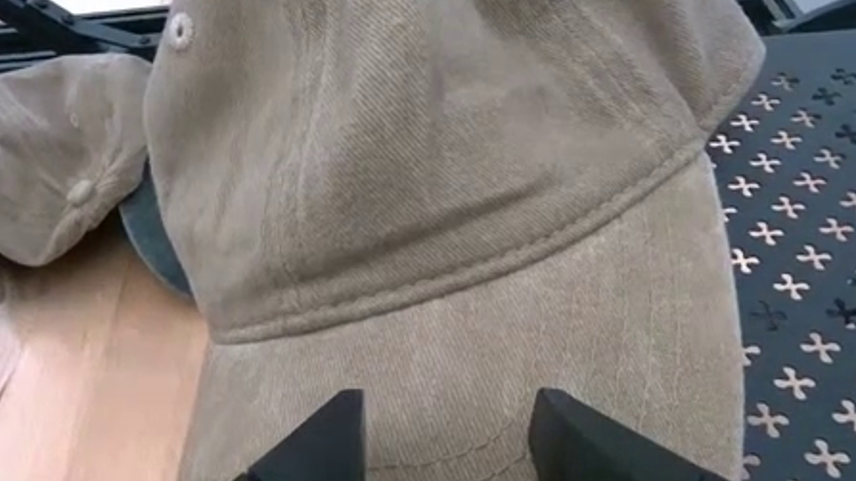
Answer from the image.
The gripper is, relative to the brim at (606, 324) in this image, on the left.
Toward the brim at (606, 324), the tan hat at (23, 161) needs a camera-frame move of 24.0cm right, 8.7cm down and 21.0cm back.
